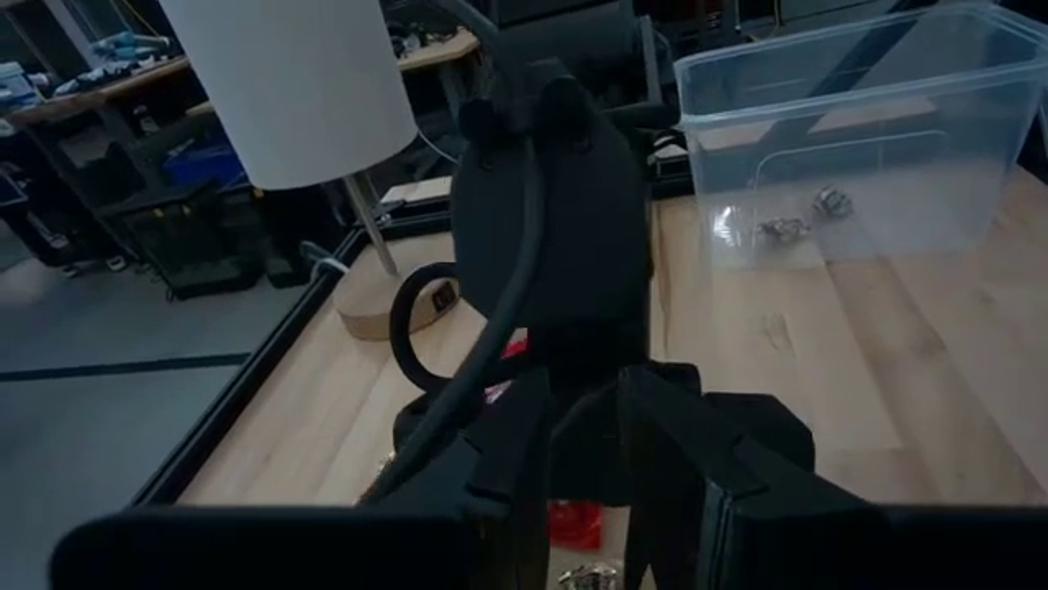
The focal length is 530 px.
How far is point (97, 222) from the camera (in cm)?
322.5
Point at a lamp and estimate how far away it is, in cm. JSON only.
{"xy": [292, 59], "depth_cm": 38.8}
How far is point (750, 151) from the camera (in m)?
0.40
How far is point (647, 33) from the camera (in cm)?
22.0
